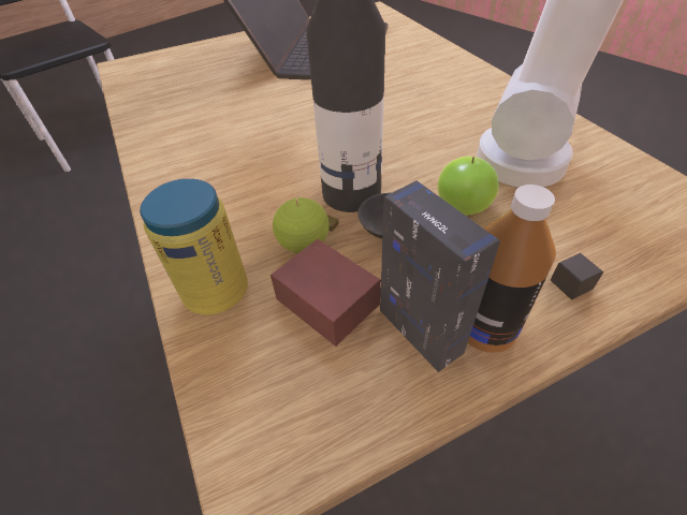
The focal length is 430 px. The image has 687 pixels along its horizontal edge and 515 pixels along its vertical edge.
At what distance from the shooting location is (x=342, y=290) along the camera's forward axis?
0.46 meters

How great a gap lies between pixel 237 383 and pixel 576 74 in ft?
1.78

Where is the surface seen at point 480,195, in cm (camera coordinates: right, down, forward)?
(17.6, -7.9, 55.5)

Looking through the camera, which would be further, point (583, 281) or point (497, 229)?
point (583, 281)

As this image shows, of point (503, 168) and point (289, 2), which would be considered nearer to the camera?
point (503, 168)

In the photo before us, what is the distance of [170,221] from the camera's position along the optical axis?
405 mm

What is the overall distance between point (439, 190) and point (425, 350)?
0.778ft

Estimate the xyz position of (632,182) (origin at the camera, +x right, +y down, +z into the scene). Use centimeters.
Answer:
(42.6, -11.0, 63.6)

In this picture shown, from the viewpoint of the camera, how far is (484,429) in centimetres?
112.8

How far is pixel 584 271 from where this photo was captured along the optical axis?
0.48 m

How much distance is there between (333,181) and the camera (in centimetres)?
58.7

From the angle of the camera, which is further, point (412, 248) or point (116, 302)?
point (116, 302)

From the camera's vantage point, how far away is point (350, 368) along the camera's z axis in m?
0.45

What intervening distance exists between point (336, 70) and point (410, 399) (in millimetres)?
354

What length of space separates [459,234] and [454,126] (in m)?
0.48

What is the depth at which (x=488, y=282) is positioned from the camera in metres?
0.39

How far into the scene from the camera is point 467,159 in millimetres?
571

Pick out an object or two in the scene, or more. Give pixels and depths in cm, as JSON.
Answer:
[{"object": "jar", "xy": [195, 245], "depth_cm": 42.1}, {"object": "box", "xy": [433, 271], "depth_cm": 36.4}, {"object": "block", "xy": [576, 276], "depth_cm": 48.0}]
